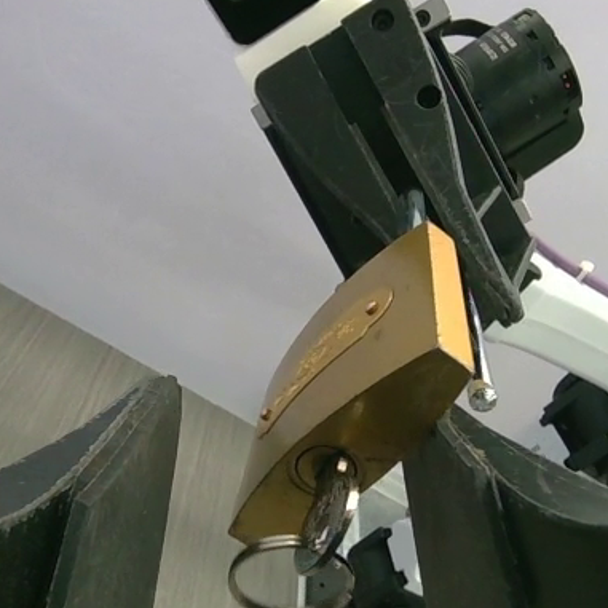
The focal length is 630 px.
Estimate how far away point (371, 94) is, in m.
0.21
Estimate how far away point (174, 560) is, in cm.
61.8
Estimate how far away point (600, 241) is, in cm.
75.1
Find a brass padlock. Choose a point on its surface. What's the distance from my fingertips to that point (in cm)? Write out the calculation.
Where the fingertips would meet: at (289, 388), depth ≈ 14.9 cm
Brass padlock: at (374, 371), depth ≈ 11.8 cm
Ahead = object depth - fingertip depth = 11.8 - 14.9 = -3.1 cm
Right of the fingertips ≈ 1.7 cm
Down from the fingertips ≈ -0.7 cm
Distance = √(ahead² + right² + down²) = √((-3.1)² + 1.7² + (-0.7)²) = 3.6 cm
